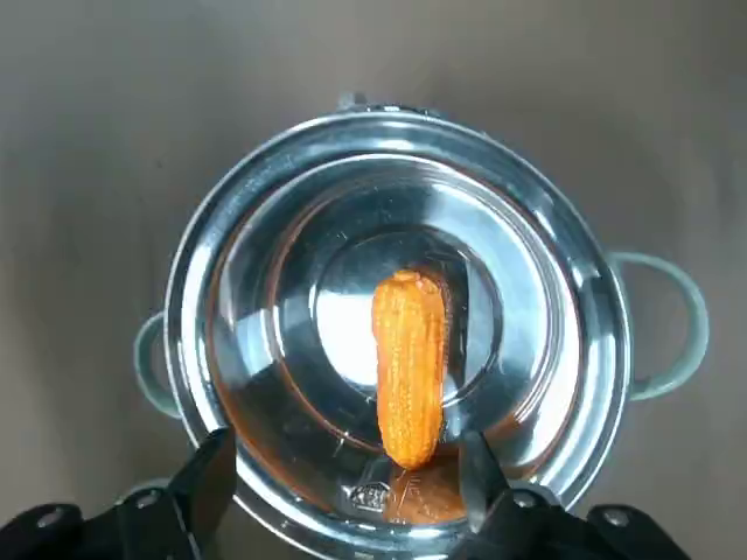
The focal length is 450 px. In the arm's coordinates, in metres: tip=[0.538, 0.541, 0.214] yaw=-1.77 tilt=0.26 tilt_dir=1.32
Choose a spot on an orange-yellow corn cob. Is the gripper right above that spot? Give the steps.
Orange-yellow corn cob: at (411, 368)
Where the gripper would land: (413, 352)
Error right in the image: about -0.002 m
Error up in the image: about -0.010 m
Image right, in the arm's axes = (cos(yaw), sin(yaw)) = (cos(-1.77), sin(-1.77)) = (-0.198, -0.980)
Image up, in the arm's axes = (-sin(yaw), cos(yaw)) = (0.980, -0.198)
Move = error right * image right + error up * image up = -0.002 * (-0.198, -0.980) + (-0.010) * (0.980, -0.198) = (-0.009, 0.004) m
New position = tip + move = (0.538, 0.541) + (-0.009, 0.004) = (0.529, 0.545) m
Length of the move = sqrt((-0.009)^2 + 0.004^2) = 0.010 m
Lined up (within 0.02 m)? 0.010 < 0.02, so yes
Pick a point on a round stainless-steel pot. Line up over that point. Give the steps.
Round stainless-steel pot: at (187, 306)
Where the gripper would land: (413, 352)
Error right in the image: about -0.121 m
Error up in the image: about 0.032 m
Image right, in the arm's axes = (cos(yaw), sin(yaw)) = (cos(-1.77), sin(-1.77)) = (-0.198, -0.980)
Image up, in the arm's axes = (-sin(yaw), cos(yaw)) = (0.980, -0.198)
Move = error right * image right + error up * image up = -0.121 * (-0.198, -0.980) + 0.032 * (0.980, -0.198) = (0.055, 0.112) m
New position = tip + move = (0.538, 0.541) + (0.055, 0.112) = (0.593, 0.653) m
Length of the move = sqrt(0.055^2 + 0.112^2) = 0.125 m
Lined up before the move (within 0.02 m)? 0.125 >= 0.02, so no
